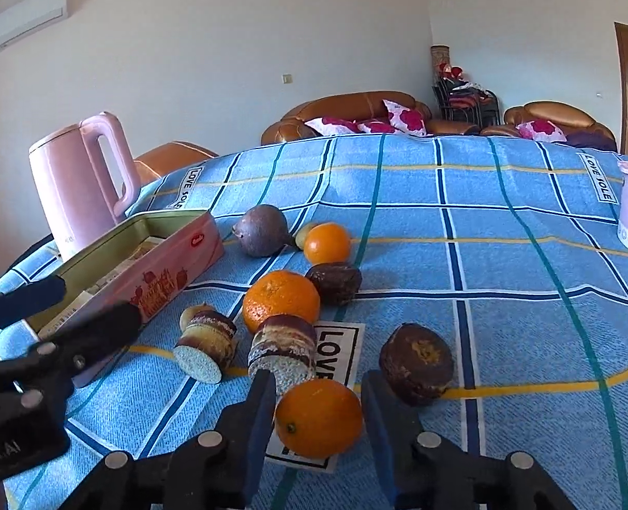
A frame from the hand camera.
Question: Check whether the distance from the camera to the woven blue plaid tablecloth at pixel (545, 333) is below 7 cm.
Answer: No

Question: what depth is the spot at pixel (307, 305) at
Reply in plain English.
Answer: Somewhere near 17.6 cm.

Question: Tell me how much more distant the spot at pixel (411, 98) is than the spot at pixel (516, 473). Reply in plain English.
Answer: Around 315.0 cm deeper.

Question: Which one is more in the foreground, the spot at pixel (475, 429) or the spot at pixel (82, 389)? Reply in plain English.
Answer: The spot at pixel (475, 429) is nearer the lens.

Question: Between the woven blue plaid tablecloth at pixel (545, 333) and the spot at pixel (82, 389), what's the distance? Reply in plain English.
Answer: The distance is about 31.2 cm.

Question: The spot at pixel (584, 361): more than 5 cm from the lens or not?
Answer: Yes

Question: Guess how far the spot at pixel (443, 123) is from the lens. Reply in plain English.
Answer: That's 309.5 cm.

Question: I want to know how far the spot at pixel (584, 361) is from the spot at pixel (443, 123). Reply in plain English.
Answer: About 357.7 cm, straight-line.

